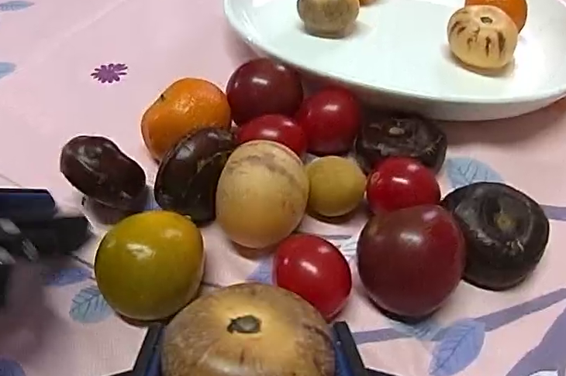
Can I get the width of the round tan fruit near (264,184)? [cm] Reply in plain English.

The round tan fruit near (264,184) is approximately 3.4 cm in width.

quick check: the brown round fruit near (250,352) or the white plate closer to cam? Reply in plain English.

Of the brown round fruit near (250,352) and the white plate, the lower depth value goes to the brown round fruit.

